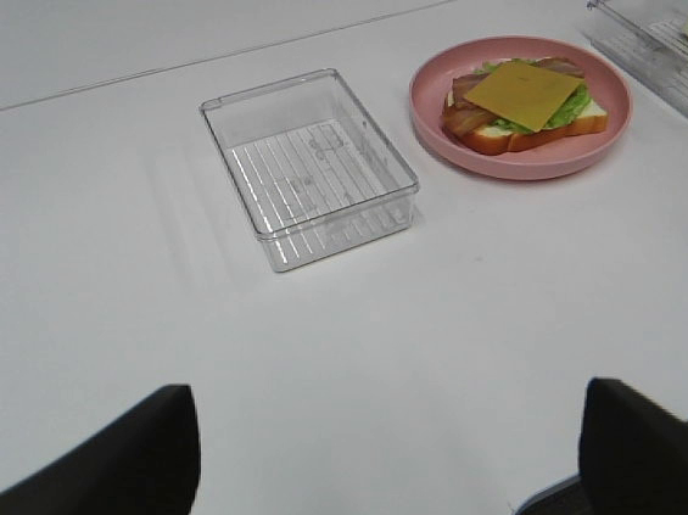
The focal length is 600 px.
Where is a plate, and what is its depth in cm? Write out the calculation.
Pixel: (569, 155)
Opposite edges: (410, 108), (631, 108)
Size in the image = 631 − 410 = 221 px
True size ≈ 20.4 cm
Depth = focal length × true size / size in the image = 600 × 20.4 / 221 = 55.4 cm
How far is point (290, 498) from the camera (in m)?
0.359
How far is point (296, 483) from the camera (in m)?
0.364
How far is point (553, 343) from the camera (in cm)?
42.5
